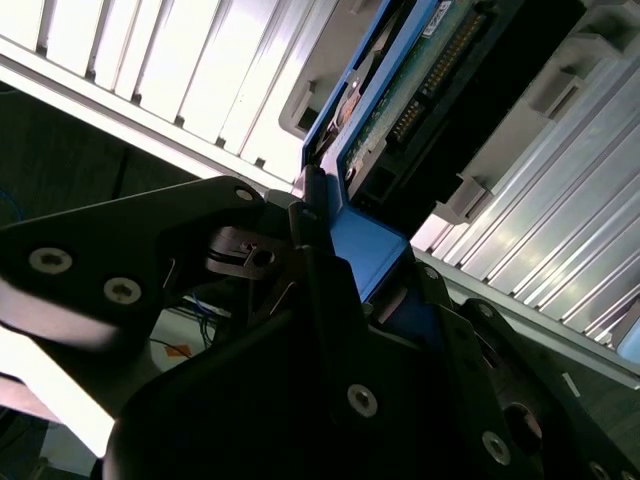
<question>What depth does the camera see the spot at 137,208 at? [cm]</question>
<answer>about 8.8 cm</answer>
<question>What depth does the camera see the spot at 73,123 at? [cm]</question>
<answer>about 117.8 cm</answer>
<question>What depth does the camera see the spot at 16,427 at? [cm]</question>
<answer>about 167.4 cm</answer>
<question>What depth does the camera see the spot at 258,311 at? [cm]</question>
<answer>about 10.4 cm</answer>
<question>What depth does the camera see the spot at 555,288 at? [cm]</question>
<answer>about 44.6 cm</answer>
